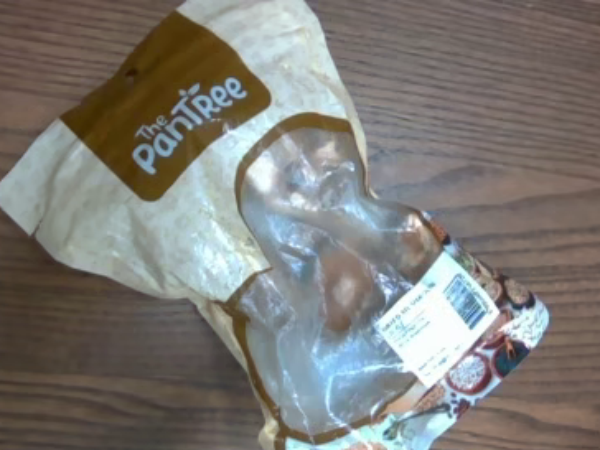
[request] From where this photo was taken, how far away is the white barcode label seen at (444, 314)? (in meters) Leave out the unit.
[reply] 0.232
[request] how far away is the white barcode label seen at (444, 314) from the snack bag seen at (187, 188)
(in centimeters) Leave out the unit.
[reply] 12.0
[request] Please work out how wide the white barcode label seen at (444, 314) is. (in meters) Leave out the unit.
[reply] 0.047
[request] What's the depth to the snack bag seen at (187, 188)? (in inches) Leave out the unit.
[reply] 7.8
